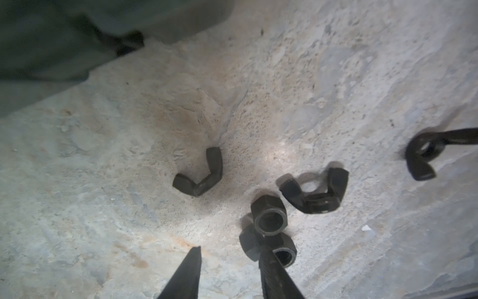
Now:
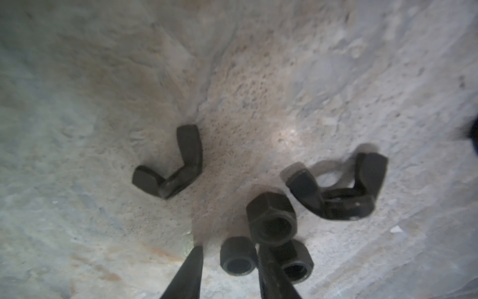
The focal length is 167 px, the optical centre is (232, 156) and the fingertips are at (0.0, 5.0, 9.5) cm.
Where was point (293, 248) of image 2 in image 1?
[280, 236]
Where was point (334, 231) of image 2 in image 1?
[317, 227]
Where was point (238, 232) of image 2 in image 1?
[244, 226]
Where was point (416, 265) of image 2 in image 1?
[388, 261]
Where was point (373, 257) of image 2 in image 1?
[351, 252]
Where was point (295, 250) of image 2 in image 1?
[282, 238]
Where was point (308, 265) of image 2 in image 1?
[292, 252]
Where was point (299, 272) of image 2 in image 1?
[286, 258]
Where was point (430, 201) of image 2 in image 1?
[387, 205]
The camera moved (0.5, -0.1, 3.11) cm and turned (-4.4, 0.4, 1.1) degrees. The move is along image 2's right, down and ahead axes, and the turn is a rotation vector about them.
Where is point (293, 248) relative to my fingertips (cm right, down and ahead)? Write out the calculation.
Same point in image 1: (280, 236)
Lens distortion: small
Without the rotation = (280, 236) rotated by (4.4, -0.4, -1.1) degrees = (279, 220)
Disparity in y = 220 - 248 = -28 px
Pixels from centre = 220 - 156 = 64 px
Depth = (focal length * move down - pixels from centre * move ahead) / disparity = (167 * (-0.1) - 64 * 3.11) / (-28) = (-16.7 - 199.04) / (-28) = -215.74 / (-28) = 7.7 cm
Right of the camera ≈ 2.8 cm
Down from the camera ≈ 4.0 cm
From the fingertips = (right, down, depth) - fingertips = (2.8, 4.0, 7.7) - (0.0, 5.0, 9.5) = (2.8, -1.0, -1.8) cm
Between the fingers? maybe
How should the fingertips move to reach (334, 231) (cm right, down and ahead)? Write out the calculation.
Same point in image 1: (317, 227)
Lens distortion: small
Without the rotation = (317, 227) rotated by (4.4, -0.4, -1.1) degrees = (314, 211)
Disparity in x = 314 - 334 = -20 px
Pixels from centre = 314 - 232 = 82 px
Depth = (focal length * move right - pixels from centre * move ahead) / disparity = (167 * 0.5 - 82 * 3.11) / (-20) = (83.5 - 255.02) / (-20) = -171.52 / (-20) = 8.6 cm
Right of the camera ≈ 5.3 cm
Down from the camera ≈ 3.6 cm
From the fingertips = (right, down, depth) - fingertips = (5.3, 3.6, 8.6) - (0.0, 5.0, 9.5) = (5.3, -1.4, -0.9) cm
Between the fingers? no
